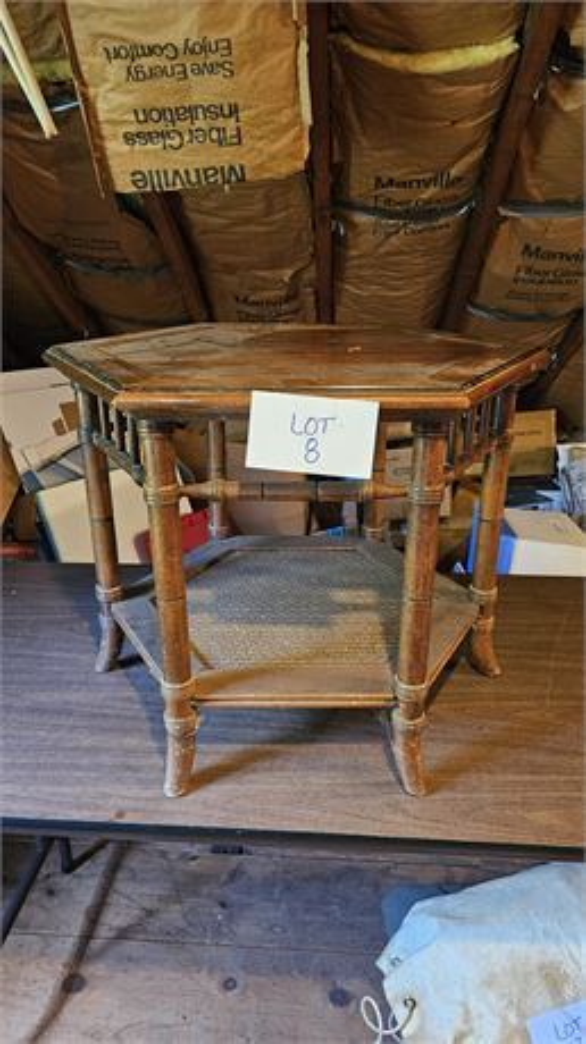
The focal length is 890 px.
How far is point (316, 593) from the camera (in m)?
1.23
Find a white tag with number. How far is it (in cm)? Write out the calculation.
Pixel: (312, 434)
Edge pixels: (248, 427), (373, 441)
Size in the image = √((373 − 248)² + (441 − 427)²) = 126 px
Actual size ≈ 12.7 cm
Distance = focal length × actual size / size in the image = 890 × 12.7 / 126 = 89.7 cm
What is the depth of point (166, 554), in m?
0.97
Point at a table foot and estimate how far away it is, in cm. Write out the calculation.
Pixel: (180, 752)
Edge pixels: (176, 795), (189, 706)
Size in the image = √((189 − 176)² + (795 − 706)²) = 90 px
Actual size ≈ 10.8 cm
Distance = focal length × actual size / size in the image = 890 × 10.8 / 90 = 106.8 cm
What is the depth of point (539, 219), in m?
1.58
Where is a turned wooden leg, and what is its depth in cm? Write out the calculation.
Pixel: (171, 604)
Edge pixels: (153, 423), (185, 790)
Size in the image = √((185 − 153)² + (790 − 423)²) = 368 px
Actual size ≈ 41.0 cm
Distance = focal length × actual size / size in the image = 890 × 41.0 / 368 = 99.2 cm
